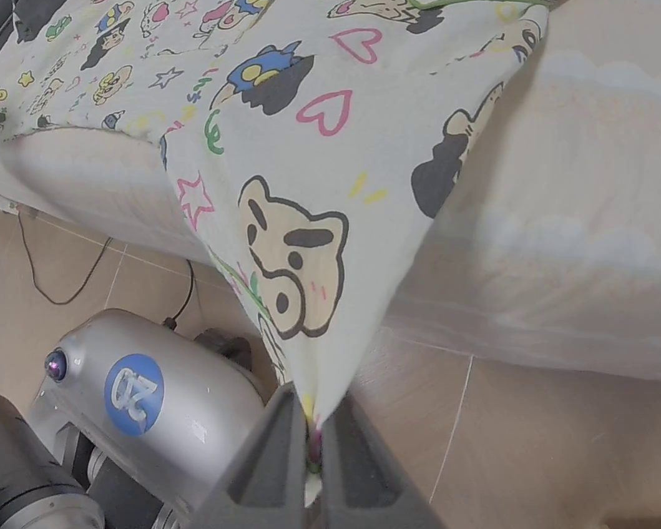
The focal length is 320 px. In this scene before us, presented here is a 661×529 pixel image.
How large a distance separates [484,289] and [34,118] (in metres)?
0.434

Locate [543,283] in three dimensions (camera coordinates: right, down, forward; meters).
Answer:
(0.092, 0.010, 0.128)

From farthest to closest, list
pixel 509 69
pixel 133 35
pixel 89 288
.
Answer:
pixel 89 288 → pixel 133 35 → pixel 509 69

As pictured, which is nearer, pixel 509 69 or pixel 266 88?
pixel 509 69

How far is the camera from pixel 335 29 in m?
0.124

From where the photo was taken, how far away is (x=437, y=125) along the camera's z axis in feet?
0.295

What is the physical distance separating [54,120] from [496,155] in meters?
0.352

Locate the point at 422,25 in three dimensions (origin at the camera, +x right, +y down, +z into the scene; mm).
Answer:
(42, -100, 113)

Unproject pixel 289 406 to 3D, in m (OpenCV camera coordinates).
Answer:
(-0.010, 0.036, 0.078)

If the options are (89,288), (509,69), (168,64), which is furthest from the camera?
(89,288)

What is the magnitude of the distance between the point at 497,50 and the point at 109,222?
0.361m

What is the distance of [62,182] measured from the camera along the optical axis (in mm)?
246

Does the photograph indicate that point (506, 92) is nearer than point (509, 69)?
No

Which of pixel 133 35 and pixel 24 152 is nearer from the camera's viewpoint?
pixel 133 35

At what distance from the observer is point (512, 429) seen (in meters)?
0.441

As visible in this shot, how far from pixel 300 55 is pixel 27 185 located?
17.63 inches

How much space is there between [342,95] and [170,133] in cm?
9.5

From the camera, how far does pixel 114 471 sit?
0.371 metres

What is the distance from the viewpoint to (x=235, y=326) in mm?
605

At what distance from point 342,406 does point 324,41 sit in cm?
14.0

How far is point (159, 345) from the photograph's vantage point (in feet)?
1.195

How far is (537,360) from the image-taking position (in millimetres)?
239

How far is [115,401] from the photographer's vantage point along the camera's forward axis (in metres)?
0.331
